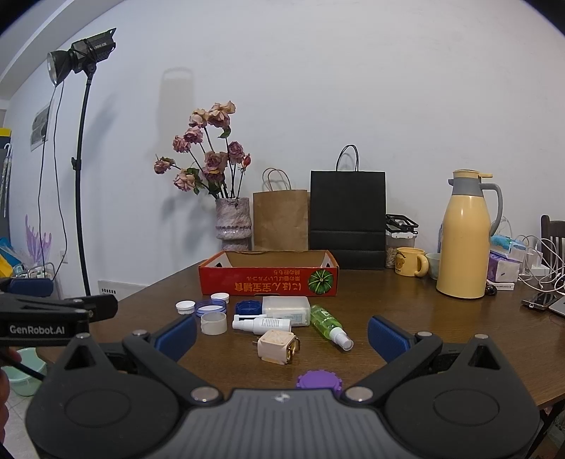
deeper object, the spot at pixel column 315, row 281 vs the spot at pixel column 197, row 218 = The spot at pixel column 197, row 218
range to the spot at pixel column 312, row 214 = 34.0 inches
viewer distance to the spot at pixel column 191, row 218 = 42.1 inches
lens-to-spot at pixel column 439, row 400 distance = 1.9 inches
